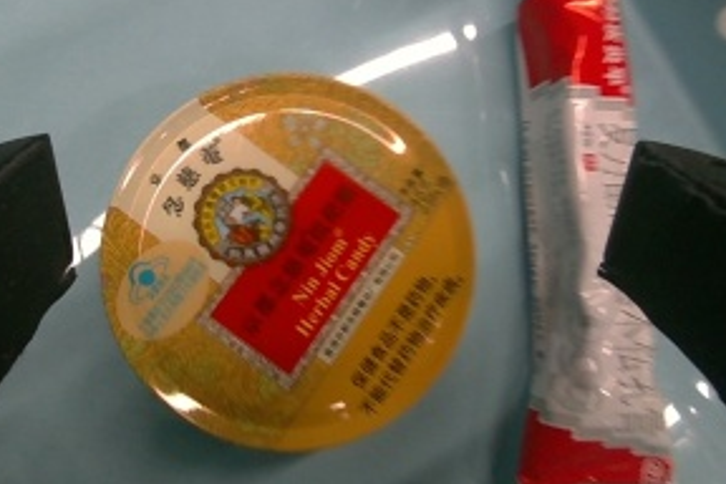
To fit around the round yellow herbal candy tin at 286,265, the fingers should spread 6.9cm.
